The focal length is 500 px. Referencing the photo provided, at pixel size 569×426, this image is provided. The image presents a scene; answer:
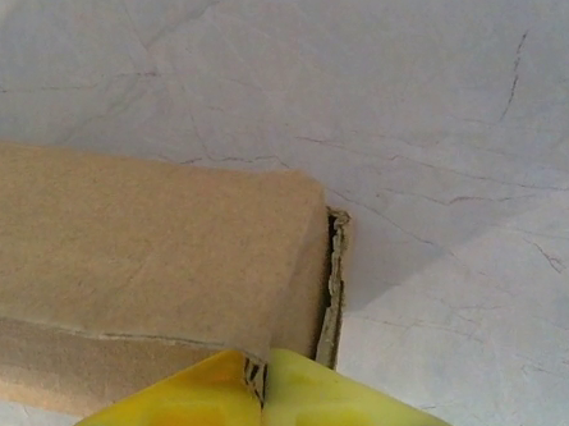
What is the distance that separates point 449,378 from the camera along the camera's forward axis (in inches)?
9.81

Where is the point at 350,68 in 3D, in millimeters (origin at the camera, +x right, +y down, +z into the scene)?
(34, -74, 258)

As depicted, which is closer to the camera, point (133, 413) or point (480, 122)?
point (133, 413)

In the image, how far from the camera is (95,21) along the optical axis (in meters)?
0.28

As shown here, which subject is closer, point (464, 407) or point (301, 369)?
point (301, 369)

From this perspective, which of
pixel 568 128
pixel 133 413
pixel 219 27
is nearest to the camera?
pixel 133 413

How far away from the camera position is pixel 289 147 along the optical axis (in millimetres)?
262

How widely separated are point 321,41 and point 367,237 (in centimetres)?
10.4

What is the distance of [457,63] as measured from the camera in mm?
250

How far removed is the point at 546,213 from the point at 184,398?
0.22m

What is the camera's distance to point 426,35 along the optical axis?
25.3 cm

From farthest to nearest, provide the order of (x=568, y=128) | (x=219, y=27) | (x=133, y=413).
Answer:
1. (x=219, y=27)
2. (x=568, y=128)
3. (x=133, y=413)

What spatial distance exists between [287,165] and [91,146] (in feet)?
0.37

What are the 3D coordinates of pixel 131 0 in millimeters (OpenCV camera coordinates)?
(-87, -121, 275)

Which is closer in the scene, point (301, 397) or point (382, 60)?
point (301, 397)

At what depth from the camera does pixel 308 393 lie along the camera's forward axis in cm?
7.6

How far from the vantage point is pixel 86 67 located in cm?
27.8

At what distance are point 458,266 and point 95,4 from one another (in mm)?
244

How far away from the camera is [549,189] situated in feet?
0.80

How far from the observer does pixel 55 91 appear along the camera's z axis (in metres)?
0.28

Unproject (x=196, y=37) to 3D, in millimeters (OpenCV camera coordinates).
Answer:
(-49, -96, 269)

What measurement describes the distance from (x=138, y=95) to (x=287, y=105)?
0.276 ft

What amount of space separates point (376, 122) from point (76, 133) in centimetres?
16.7
